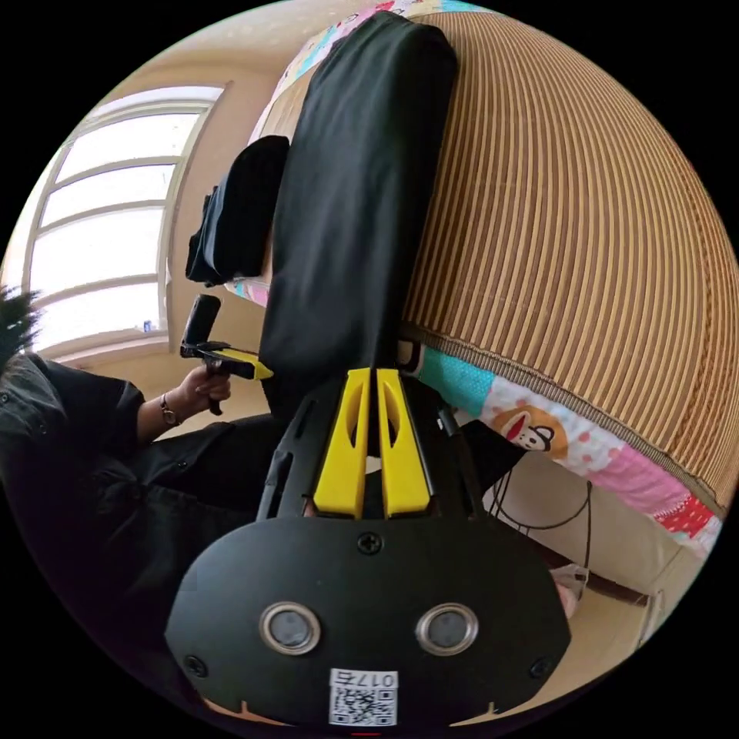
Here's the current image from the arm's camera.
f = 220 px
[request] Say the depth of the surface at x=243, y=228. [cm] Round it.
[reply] 29cm
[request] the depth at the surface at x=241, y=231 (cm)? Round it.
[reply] 30cm
